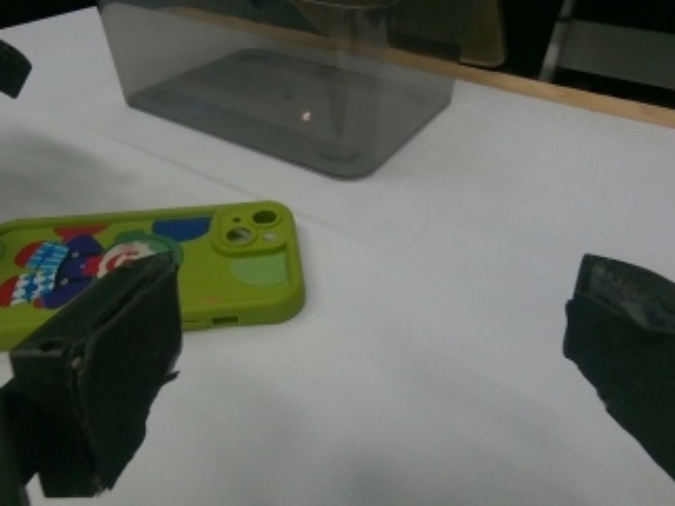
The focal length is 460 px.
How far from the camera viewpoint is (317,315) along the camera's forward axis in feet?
0.661

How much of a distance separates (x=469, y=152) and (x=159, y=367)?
27.6cm

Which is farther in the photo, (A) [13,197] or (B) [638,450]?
(A) [13,197]

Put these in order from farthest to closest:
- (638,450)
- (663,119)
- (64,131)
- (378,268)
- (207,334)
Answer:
(663,119), (64,131), (378,268), (207,334), (638,450)

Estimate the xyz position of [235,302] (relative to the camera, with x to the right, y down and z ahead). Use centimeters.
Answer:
(-4.3, 2.1, 19.1)

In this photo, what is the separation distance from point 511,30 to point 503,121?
4.652ft

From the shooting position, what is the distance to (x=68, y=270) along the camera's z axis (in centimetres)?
20.2

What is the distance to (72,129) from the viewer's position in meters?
0.328

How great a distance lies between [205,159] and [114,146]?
0.068m

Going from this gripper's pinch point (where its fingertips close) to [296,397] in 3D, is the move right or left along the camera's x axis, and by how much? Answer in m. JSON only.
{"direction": "left", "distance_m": 0.021}

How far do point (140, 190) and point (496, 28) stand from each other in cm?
33.4

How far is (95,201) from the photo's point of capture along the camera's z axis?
0.262 meters

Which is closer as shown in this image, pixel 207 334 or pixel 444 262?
pixel 207 334

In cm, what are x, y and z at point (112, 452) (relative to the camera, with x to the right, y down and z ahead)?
(-3.3, 2.9, 6.6)

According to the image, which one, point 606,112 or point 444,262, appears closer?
point 444,262

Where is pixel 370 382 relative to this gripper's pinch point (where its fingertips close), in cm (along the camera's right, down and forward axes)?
(0.6, 4.4, 6.4)

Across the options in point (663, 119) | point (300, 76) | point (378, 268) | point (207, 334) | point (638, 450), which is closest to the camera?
point (638, 450)

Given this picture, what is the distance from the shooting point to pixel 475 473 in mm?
152

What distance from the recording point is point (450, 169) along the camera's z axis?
29.6cm

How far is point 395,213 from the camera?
258mm

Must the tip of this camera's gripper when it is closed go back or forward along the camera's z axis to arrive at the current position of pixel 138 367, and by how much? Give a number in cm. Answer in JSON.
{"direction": "back", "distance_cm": 4.1}

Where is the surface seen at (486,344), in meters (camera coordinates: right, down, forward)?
(0.062, 0.038, 0.192)

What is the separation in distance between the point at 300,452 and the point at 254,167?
0.619 ft

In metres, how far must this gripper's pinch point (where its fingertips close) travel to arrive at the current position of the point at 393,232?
0.136

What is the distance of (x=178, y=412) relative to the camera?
16.5 cm

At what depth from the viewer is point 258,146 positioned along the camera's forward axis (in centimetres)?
30.3

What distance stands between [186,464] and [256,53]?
0.216 meters
